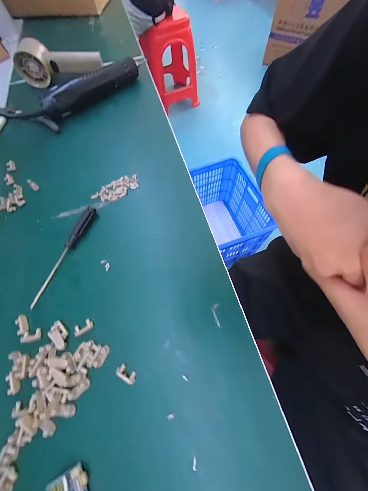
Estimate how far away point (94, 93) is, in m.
0.32
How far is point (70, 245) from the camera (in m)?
0.22
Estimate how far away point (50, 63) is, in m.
0.34
